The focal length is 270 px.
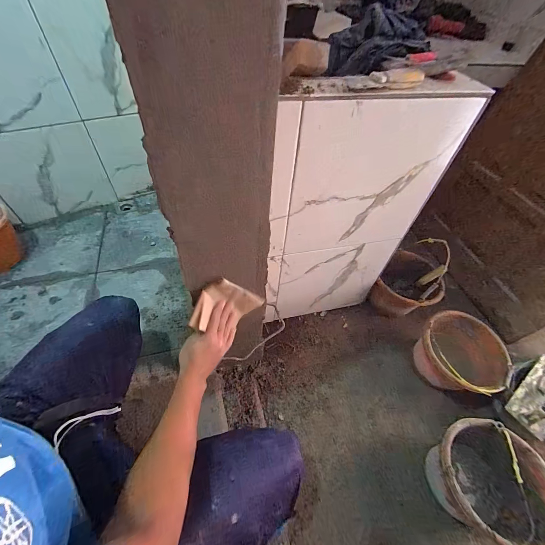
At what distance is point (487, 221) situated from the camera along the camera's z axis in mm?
1248

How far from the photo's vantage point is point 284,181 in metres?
0.581

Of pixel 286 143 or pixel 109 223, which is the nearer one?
pixel 286 143

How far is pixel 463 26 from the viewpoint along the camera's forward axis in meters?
1.395

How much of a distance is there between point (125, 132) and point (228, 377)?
45.08 inches

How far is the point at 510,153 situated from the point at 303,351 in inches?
48.75

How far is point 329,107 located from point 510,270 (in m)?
1.202

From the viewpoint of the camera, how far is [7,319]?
92.9cm

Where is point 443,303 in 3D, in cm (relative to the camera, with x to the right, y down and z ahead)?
(85.7, 15.5, 132.8)

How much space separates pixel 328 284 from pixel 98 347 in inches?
27.88

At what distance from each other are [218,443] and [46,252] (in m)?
1.157

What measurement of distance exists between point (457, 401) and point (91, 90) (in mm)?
1858

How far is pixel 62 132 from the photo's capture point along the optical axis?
3.571 feet

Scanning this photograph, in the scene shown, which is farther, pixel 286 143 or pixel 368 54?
pixel 368 54

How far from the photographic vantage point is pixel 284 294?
94.9cm

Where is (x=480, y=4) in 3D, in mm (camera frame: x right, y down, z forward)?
(1118, -1437, 1421)

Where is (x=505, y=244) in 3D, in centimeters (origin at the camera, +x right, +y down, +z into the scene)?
(104.8, -12.7, 119.4)

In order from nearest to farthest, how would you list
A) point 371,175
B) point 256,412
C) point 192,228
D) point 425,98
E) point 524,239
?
1. point 192,228
2. point 425,98
3. point 371,175
4. point 256,412
5. point 524,239

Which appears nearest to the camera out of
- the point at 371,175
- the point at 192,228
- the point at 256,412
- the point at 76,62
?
the point at 192,228

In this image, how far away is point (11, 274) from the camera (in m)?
1.052

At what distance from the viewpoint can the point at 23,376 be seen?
1.627 feet

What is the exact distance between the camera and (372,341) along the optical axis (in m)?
1.123

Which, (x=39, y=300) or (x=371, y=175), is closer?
(x=371, y=175)
